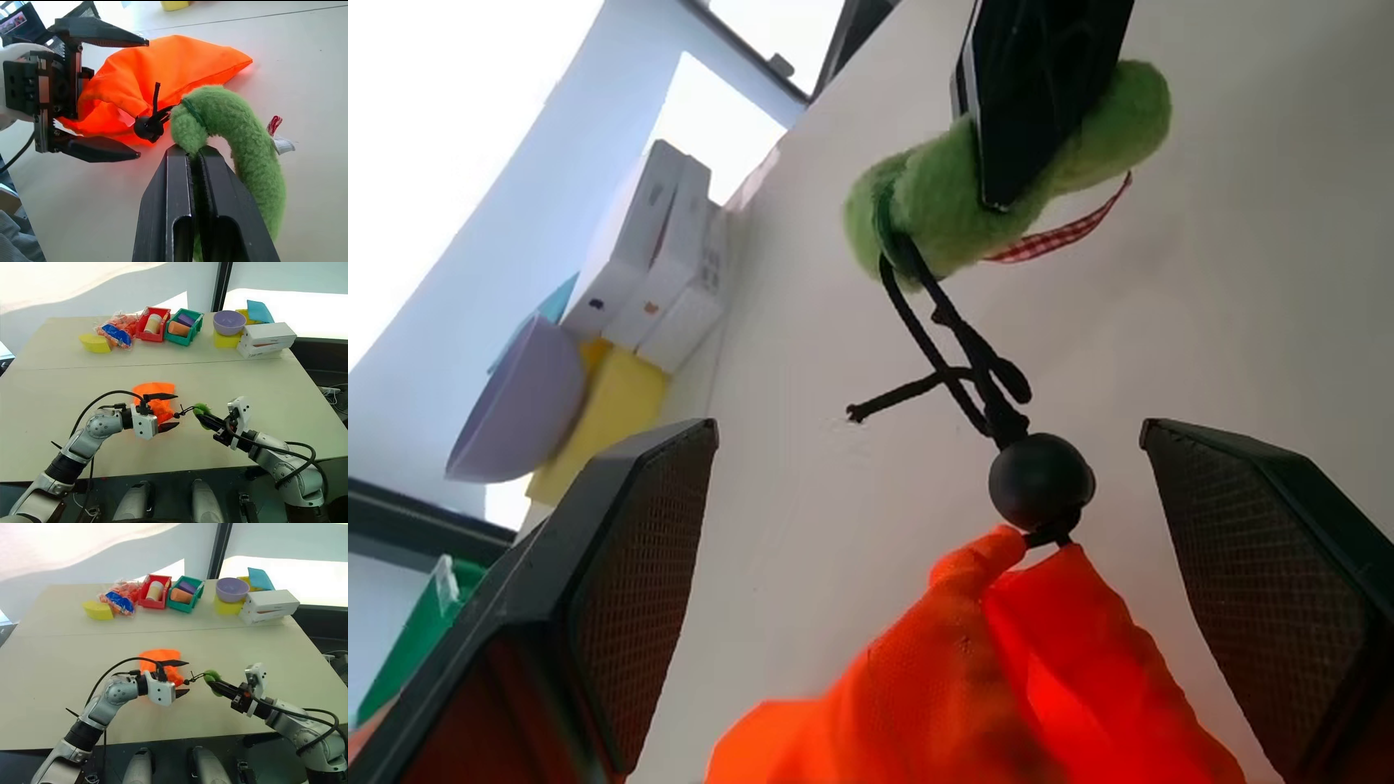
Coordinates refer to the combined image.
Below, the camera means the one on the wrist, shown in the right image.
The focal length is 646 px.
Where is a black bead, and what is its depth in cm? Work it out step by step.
Location: (1039, 483)
Endpoints: (999, 451), (1076, 514)
Size in the image = √((1076 − 999)² + (514 − 451)²) = 99 px
Actual size ≈ 1.8 cm
Distance = focal length × actual size / size in the image = 646 × 1.8 / 99 = 11.7 cm
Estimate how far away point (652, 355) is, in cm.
51.1
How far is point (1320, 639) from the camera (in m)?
0.063
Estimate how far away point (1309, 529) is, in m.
0.065
